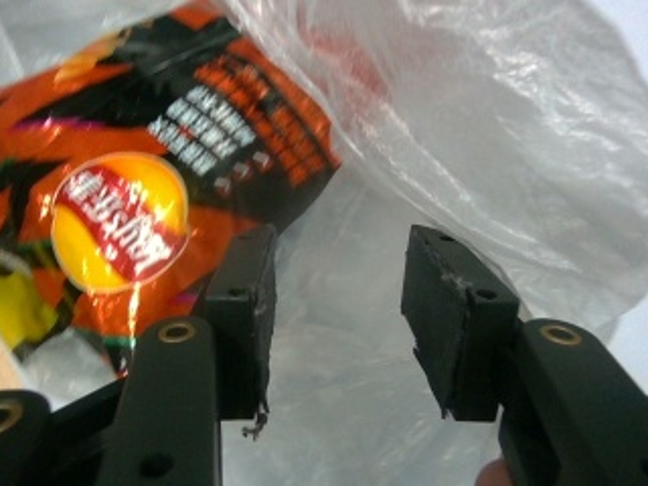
Give a pixel on a packet, and its distance along the optical axis in metres. If it isn't there, say "N/A".
(120, 193), 0.135 meters

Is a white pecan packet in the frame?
no

Quick check: how far is the spot at pixel (15, 189) from the spot at pixel (138, 237)?
0.052 meters

